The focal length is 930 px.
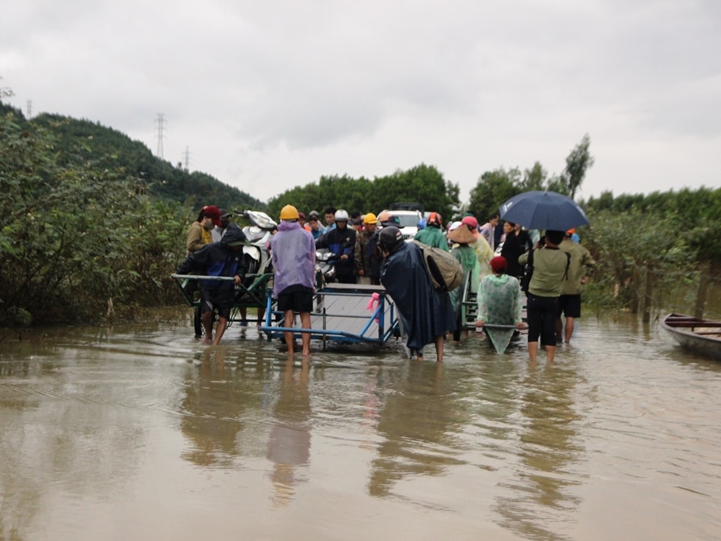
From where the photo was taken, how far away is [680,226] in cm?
2480

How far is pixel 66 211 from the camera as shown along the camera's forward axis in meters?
12.8

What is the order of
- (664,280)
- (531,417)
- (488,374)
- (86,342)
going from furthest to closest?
(664,280), (86,342), (488,374), (531,417)

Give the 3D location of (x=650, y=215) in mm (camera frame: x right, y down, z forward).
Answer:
(6953, -1330, 22196)

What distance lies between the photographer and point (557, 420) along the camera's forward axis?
7534mm

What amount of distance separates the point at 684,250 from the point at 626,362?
1126 cm

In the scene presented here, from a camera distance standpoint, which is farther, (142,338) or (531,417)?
(142,338)

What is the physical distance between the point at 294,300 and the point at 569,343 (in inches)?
189

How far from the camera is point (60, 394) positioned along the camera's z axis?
801cm

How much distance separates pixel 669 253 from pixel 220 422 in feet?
50.8

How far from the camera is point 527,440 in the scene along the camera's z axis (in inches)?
264

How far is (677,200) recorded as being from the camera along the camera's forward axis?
37.1 metres

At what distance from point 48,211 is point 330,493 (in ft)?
28.6

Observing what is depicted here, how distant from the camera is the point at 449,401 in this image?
821cm

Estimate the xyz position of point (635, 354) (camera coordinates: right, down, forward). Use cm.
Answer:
(377, 115, 1264)

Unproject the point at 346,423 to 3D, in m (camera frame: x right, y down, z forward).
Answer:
(-0.11, 1.17, 7.11)

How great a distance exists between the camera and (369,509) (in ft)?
16.2

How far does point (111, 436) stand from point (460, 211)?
7019 cm

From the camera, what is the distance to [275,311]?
11451 millimetres

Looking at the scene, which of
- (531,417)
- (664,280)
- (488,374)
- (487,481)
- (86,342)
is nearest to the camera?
(487,481)

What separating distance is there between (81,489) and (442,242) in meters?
8.35

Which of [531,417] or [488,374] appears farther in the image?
[488,374]

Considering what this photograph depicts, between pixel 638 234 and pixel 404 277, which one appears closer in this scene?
pixel 404 277
